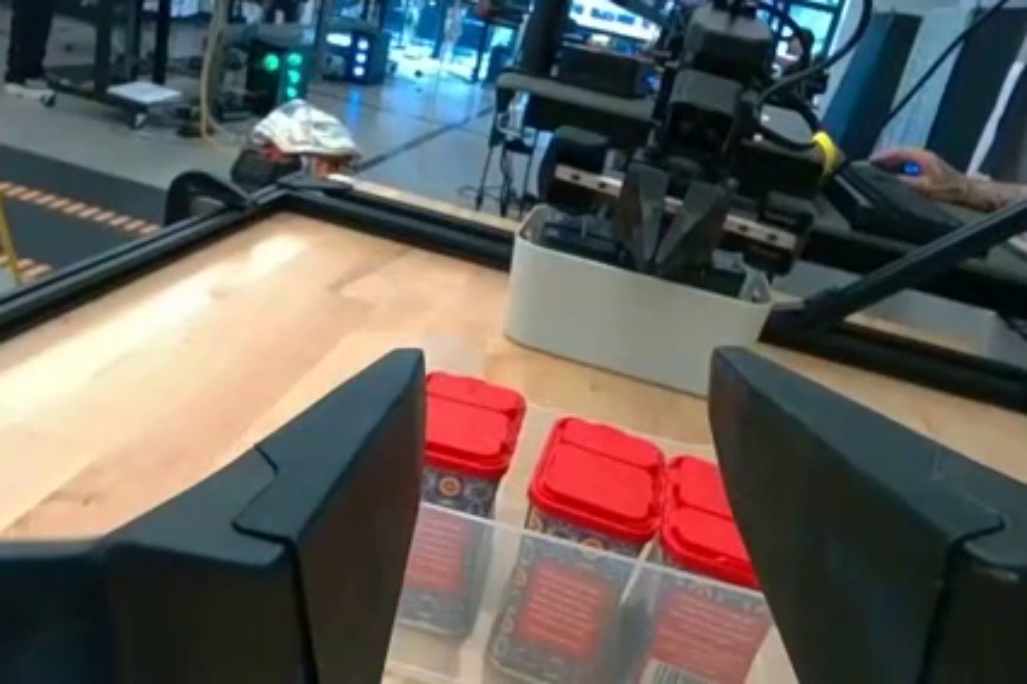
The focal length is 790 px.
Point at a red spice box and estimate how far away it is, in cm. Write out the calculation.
Pixel: (595, 489)
Edge pixels: (523, 542), (633, 570)
Size in the image = sqrt((633 - 523)^2 + (570 - 542)^2) = 114 px
Physical size ≈ 3.9 cm
Depth = focal length * physical size / size in the image = 790 * 3.9 / 114 = 27.0 cm
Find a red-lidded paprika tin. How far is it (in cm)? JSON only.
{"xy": [709, 619], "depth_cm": 26.5}
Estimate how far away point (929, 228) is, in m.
0.95
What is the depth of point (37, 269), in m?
2.45
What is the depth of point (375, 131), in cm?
426.1
